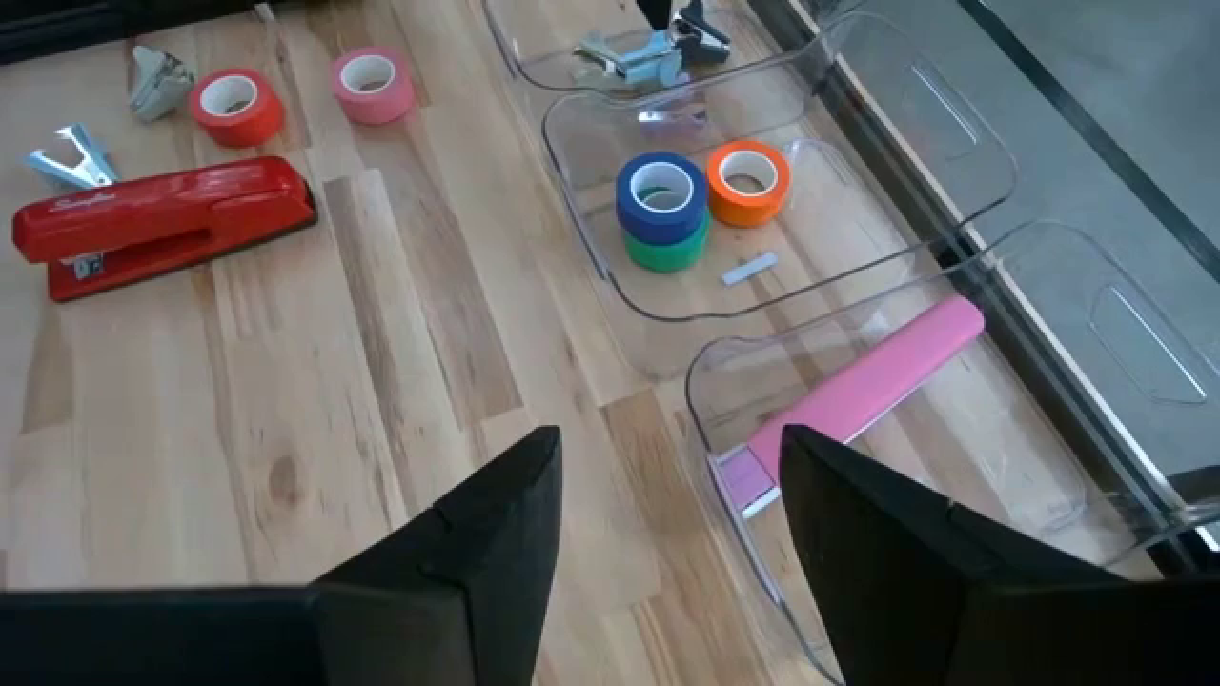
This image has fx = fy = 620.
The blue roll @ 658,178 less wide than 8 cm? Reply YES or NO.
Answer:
YES
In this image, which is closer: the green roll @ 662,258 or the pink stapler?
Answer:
the pink stapler
